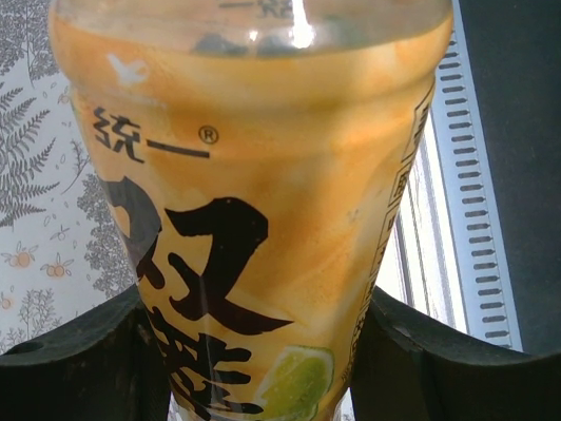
closer one (the surface at (x=426, y=263), the surface at (x=127, y=377)): the surface at (x=127, y=377)
lens-to-surface at (x=36, y=25) distance: 40 cm
more distant of the surface at (x=409, y=338) / the surface at (x=219, y=98): the surface at (x=409, y=338)
the surface at (x=76, y=372) distance to camera: 6 cm
